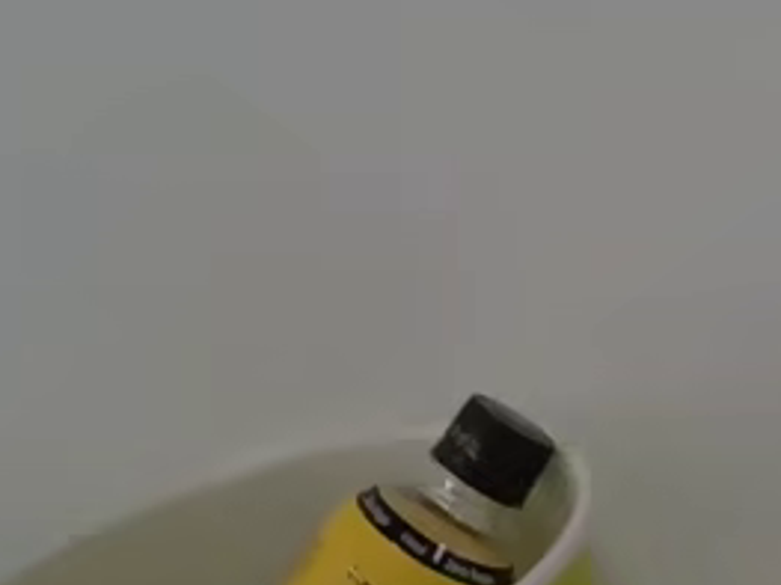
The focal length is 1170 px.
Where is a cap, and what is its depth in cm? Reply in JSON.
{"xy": [485, 446], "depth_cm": 33.2}
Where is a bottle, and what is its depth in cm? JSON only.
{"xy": [381, 577], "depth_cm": 31.7}
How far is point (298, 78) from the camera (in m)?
0.374
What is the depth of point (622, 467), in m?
0.415
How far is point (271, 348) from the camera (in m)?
0.399
